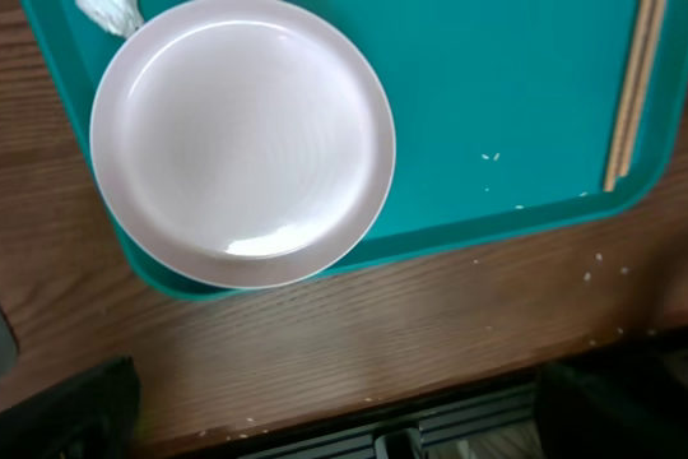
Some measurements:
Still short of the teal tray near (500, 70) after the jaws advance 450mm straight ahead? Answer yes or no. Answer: no
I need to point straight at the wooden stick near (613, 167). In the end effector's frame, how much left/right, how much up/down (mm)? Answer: The gripper should go 218mm to the right and 26mm down.
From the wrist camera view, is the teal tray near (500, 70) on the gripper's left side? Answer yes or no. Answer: no
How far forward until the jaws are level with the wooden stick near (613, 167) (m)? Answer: Looks like 0.244m.
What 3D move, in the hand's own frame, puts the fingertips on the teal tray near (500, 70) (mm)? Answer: Measured from the fingertips in gripper coordinates, the teal tray near (500, 70) lies 111mm to the right, 46mm up and 232mm forward.
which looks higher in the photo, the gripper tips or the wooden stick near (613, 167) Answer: In the photo, the wooden stick near (613, 167) appears higher than the gripper tips.
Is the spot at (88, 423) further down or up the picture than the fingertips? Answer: The spot at (88, 423) is further down in the picture.
